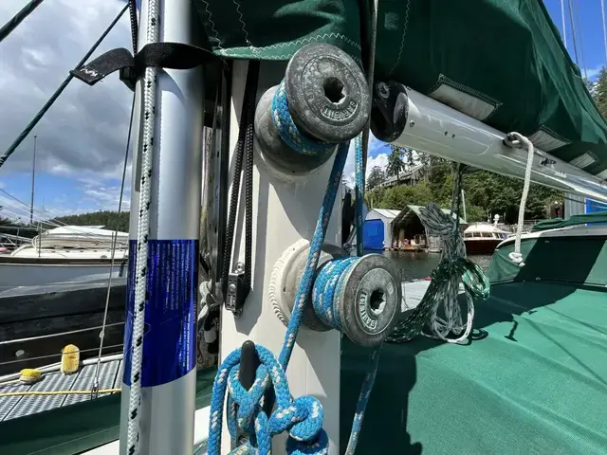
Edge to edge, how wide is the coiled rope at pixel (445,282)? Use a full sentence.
The physical width of the coiled rope at pixel (445,282) comes out to 0.17m.
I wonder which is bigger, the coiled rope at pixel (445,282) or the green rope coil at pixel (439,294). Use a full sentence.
When the coiled rope at pixel (445,282) is compared to the green rope coil at pixel (439,294), the one with the greater longest dimension is the coiled rope.
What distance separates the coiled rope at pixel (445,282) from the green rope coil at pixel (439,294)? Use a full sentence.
distance from the coiled rope at pixel (445,282) to the green rope coil at pixel (439,294) is roughly 0.04m
